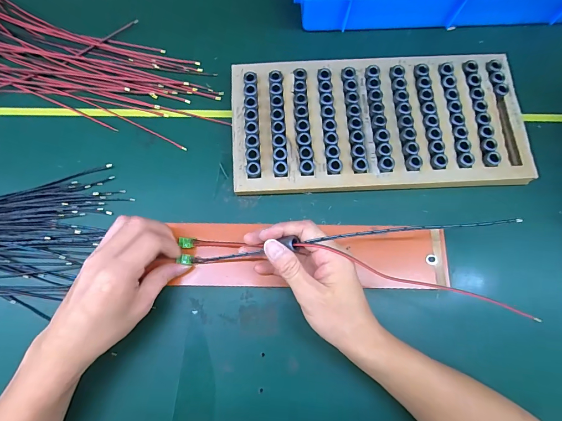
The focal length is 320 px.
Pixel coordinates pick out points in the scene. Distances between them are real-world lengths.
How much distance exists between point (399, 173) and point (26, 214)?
0.44 meters

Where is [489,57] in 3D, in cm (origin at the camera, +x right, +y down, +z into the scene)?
(26.7, -19.6, 40.8)

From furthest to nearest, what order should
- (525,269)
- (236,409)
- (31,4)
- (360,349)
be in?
(31,4)
(525,269)
(236,409)
(360,349)

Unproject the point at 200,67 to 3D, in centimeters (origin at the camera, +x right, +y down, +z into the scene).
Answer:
(-11.1, -19.6, 43.7)

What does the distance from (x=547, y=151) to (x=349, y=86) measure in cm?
25.9

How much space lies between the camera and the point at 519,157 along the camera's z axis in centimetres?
38.0

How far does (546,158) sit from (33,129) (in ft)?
2.11

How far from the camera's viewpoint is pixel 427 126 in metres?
0.39

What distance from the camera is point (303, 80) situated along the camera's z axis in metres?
0.40

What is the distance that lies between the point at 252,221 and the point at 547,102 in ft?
1.32

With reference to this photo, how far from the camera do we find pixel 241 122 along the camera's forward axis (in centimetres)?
39.5

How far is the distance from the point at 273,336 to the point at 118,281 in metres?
0.17

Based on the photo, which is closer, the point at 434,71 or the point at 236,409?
the point at 236,409

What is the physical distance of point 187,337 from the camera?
0.35m

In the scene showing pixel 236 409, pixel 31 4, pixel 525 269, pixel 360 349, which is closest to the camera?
pixel 360 349

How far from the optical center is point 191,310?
1.179 ft

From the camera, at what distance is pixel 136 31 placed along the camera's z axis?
44.7cm

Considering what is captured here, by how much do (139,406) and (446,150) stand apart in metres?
0.44

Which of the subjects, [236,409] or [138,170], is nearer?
[236,409]

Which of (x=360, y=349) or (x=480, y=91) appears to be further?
(x=480, y=91)

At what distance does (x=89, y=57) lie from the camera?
43.4 centimetres

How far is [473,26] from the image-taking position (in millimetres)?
443

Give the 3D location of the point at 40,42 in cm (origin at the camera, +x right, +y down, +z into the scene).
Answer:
(-33.2, -23.2, 43.8)
